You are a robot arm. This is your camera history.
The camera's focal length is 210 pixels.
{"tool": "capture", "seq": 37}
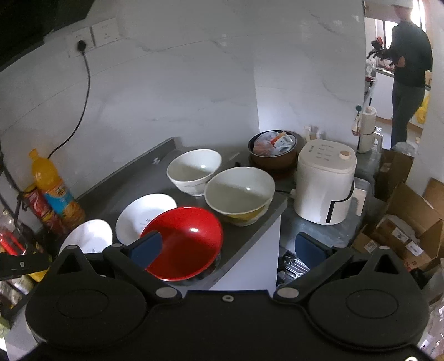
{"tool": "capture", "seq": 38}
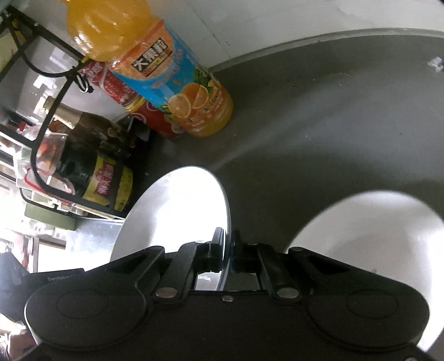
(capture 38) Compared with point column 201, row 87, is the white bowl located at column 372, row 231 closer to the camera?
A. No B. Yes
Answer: B
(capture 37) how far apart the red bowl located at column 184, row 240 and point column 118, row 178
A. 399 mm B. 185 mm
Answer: A
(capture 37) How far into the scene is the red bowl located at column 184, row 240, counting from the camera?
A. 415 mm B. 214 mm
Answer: A
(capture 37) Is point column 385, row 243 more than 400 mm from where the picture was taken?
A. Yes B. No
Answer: A
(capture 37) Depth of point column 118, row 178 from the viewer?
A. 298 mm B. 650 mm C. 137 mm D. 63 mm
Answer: B
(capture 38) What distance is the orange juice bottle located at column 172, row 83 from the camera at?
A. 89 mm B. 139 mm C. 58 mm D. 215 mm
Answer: D
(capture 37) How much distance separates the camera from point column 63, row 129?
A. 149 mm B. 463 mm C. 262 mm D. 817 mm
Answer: B
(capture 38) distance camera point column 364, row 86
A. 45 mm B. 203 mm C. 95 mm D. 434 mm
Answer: B
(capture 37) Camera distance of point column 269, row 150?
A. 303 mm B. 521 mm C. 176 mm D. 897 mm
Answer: D
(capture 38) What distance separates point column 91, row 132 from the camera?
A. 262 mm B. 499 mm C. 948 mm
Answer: A
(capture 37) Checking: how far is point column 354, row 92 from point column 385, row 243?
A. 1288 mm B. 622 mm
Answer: B
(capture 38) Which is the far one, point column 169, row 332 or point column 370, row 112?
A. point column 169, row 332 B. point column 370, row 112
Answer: B
